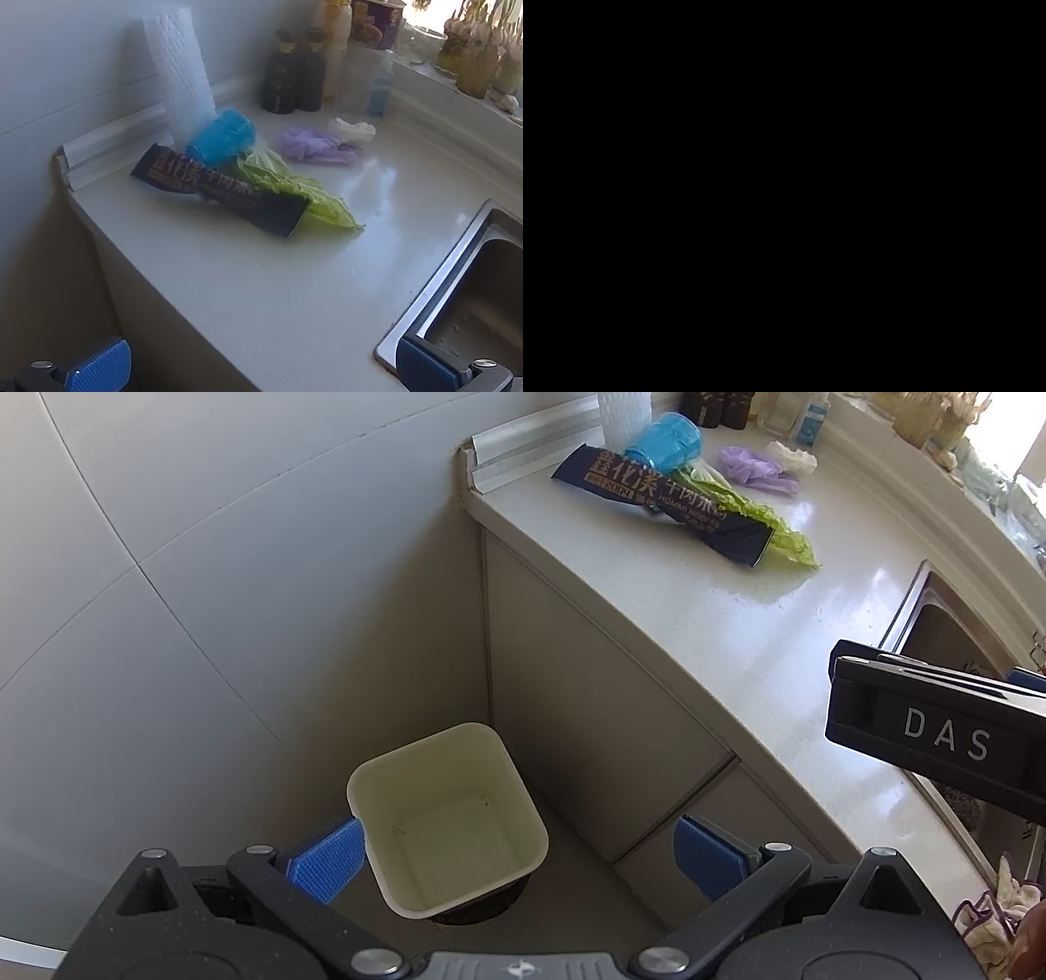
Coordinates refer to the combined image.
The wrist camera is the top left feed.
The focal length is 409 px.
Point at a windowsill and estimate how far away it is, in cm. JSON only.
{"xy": [471, 104], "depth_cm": 64.0}
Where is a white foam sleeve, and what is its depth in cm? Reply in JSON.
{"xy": [176, 66], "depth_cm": 50.2}
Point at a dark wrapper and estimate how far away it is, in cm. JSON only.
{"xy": [219, 190], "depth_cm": 49.1}
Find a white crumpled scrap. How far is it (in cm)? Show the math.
Location: (351, 131)
Edges: (327, 125), (372, 139)
Size in pixels = sqrt((372 - 327)^2 + (139 - 125)^2) = 47 px
Physical size: about 7.7 cm
Depth = focal length * physical size / size in pixels = 409 * 7.7 / 47 = 67.0 cm
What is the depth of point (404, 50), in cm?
72.6
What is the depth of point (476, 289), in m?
0.644
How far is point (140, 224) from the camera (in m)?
0.493
